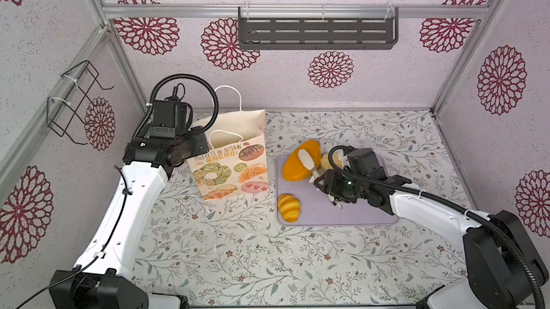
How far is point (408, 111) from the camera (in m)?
1.24
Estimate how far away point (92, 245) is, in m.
0.43
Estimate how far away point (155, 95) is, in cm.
59.2
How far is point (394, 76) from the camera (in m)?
1.17
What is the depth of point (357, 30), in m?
0.95
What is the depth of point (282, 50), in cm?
108.8
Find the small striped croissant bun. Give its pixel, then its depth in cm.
(289, 205), 92.9 cm
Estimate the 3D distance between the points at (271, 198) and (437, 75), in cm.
78.2
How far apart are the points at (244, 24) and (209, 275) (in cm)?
74.4
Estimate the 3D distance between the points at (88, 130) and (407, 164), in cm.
103.7
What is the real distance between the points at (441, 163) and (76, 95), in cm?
115.9
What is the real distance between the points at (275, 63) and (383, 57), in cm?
39.0
